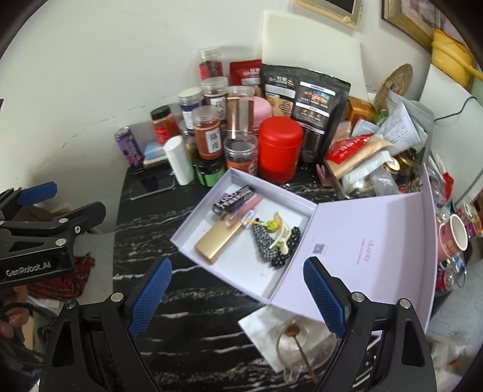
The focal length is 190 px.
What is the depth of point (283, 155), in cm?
39.1
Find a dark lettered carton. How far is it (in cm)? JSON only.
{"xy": [235, 198], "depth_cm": 40.1}
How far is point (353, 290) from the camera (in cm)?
19.1
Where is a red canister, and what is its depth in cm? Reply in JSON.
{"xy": [280, 148], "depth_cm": 37.4}
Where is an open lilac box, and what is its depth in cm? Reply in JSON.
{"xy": [266, 271], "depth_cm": 35.3}
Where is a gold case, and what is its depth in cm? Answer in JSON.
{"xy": [218, 241], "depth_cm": 35.4}
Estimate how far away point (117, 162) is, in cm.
55.6
